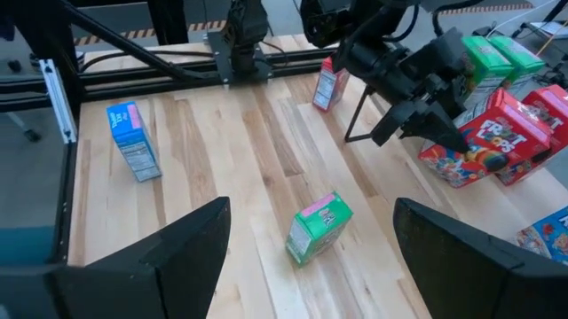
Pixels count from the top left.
Input: Tapping the red box at pixel (506, 133) on its left edge sends it which way, away from the centre or toward the centre of the image?
Output: away from the centre
Input: If this photo were cropped to just its right half, would most of the blue box at pixel (129, 132) survive the crop?
Output: no
Input: Rotate the picture 90 degrees clockwise: which edge, top or bottom, is the blue box at pixel (129, 132) now closer to?
Output: top
